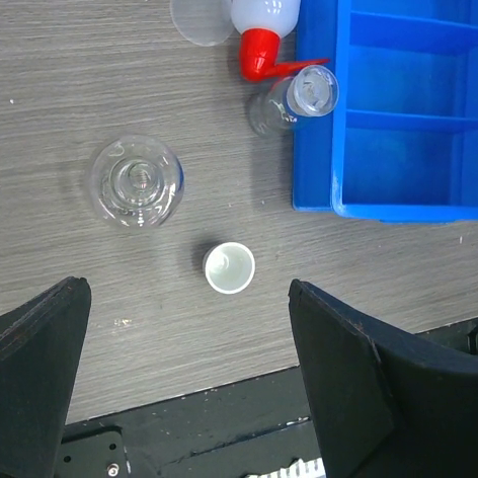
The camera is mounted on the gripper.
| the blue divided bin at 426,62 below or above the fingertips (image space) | above |
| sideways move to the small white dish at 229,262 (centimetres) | 3 to the right |
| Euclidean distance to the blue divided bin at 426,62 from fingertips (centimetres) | 41 |
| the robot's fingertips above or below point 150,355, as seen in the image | above |
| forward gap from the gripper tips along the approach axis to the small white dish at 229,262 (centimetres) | 13 |
